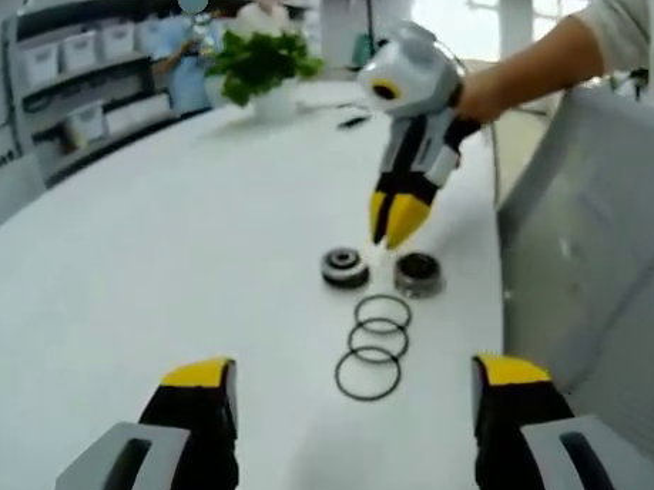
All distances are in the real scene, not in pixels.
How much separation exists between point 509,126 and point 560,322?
12.977 feet

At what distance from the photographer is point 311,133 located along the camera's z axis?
2.314ft

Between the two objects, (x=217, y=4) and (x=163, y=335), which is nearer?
(x=163, y=335)

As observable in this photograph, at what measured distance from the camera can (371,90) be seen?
0.808ft

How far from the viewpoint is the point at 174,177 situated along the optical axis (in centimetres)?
55.7

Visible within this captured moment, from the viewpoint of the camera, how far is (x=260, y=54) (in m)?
0.718

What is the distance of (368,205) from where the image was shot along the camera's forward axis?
0.381 m

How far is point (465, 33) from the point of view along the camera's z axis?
354.5cm

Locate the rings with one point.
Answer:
[372, 341]

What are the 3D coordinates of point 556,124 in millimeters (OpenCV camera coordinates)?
(263, -134, 255)

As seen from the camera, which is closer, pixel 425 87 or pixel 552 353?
pixel 552 353

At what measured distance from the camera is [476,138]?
598mm

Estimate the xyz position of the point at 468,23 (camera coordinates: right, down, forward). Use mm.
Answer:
(2186, -3475, 3446)

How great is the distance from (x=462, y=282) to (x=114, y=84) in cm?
303.4

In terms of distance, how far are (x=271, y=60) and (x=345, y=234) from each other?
667mm

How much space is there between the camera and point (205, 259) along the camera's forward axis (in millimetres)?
315

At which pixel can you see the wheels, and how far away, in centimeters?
[344,267], 25.8 centimeters

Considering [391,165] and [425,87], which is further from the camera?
[391,165]

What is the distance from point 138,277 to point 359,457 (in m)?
0.289
